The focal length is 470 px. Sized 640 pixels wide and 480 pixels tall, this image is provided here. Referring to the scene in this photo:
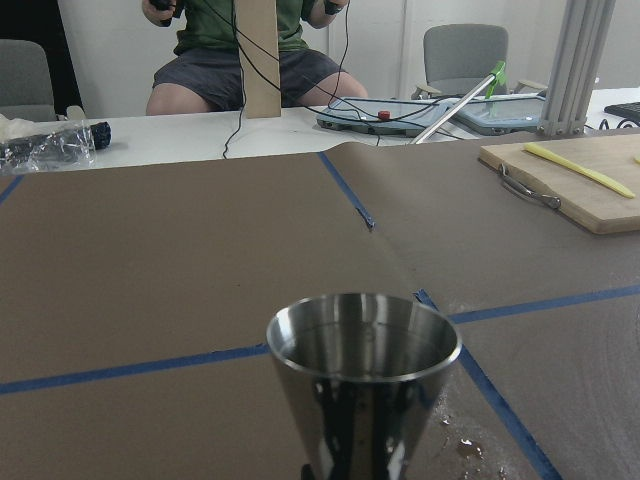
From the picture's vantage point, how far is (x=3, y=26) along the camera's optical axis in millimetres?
1958

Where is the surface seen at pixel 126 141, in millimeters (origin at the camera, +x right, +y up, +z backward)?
(-445, 232, -1066)

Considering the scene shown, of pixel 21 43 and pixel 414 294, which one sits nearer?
pixel 414 294

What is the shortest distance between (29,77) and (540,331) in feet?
6.94

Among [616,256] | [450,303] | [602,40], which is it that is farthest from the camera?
[602,40]

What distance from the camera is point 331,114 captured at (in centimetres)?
114.4

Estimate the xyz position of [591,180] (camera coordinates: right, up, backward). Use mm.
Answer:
(317, 73, -543)

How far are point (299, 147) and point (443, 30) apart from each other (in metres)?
1.56

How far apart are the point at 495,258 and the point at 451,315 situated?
103mm

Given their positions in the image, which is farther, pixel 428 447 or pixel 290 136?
pixel 290 136

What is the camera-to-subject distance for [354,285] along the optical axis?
39.0cm

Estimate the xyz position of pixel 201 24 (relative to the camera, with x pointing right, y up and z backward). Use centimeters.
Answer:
(-38.4, 70.5, -150.1)

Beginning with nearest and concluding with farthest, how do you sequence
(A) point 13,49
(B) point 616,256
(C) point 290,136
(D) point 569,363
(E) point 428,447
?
(E) point 428,447
(D) point 569,363
(B) point 616,256
(C) point 290,136
(A) point 13,49

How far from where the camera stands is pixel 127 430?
0.873 ft

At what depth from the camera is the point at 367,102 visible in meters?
1.26

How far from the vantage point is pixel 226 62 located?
1463 millimetres

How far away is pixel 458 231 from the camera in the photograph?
0.47 metres

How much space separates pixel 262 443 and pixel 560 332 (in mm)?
227

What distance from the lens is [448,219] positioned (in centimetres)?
49.5

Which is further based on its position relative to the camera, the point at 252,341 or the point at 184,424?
the point at 252,341

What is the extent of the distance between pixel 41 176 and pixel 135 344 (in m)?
0.39

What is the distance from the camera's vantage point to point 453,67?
2302mm

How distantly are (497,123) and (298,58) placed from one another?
708 mm
